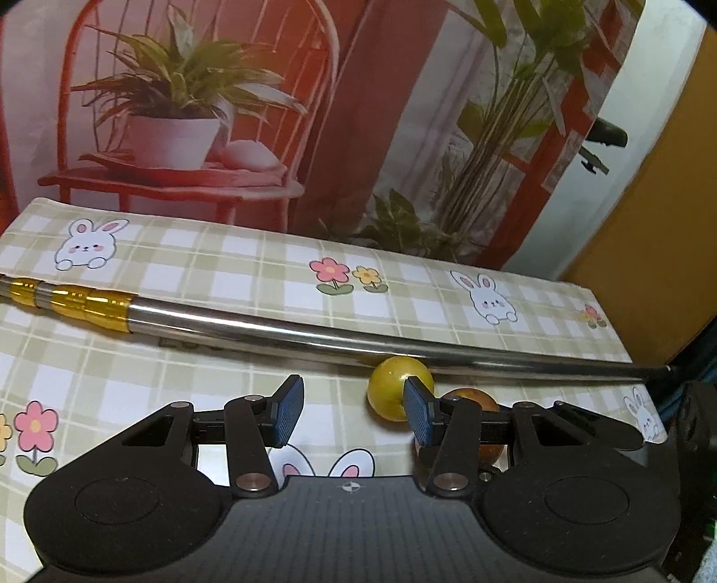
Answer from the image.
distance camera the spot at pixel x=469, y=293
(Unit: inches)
15.5 in
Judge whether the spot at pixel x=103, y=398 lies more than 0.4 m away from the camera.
no
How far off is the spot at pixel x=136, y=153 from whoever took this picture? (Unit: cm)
38.6 cm
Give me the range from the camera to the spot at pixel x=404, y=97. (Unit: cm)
42.4 cm
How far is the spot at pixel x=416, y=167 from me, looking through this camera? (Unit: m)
0.522 m
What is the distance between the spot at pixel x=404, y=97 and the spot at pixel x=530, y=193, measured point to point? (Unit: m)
0.338 m
